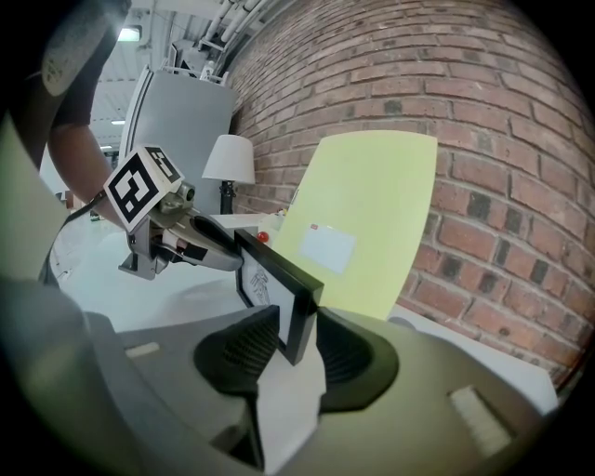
Does point (374, 127) appear deeper in the image than the lamp located at (228, 159)? Yes or no?

no

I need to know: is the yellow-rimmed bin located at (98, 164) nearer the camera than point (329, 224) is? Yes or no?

not visible

